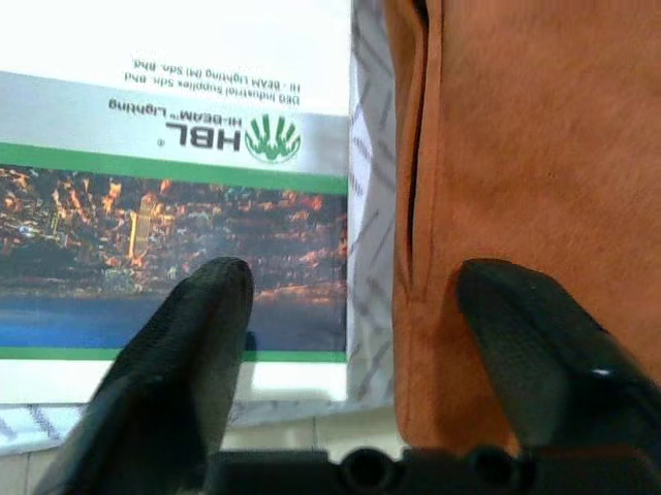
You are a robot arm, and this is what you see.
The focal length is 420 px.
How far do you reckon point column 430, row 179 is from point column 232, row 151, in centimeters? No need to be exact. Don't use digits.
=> nine centimetres
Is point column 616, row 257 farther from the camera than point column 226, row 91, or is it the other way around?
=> point column 226, row 91
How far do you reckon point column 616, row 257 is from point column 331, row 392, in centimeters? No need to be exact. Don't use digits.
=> ten centimetres
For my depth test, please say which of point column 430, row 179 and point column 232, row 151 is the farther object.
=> point column 232, row 151
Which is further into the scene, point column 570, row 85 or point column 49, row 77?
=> point column 49, row 77
